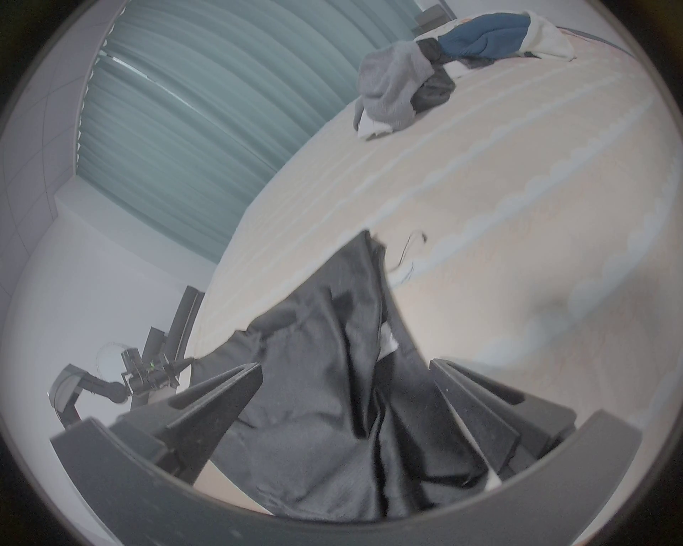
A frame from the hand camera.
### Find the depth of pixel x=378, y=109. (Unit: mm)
About 223 millimetres.

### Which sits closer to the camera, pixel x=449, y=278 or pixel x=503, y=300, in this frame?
Pixel x=503, y=300.

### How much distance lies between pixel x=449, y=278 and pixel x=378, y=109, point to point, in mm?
About 281 millimetres.

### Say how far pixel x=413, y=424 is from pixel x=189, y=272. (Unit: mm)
About 2736 millimetres.

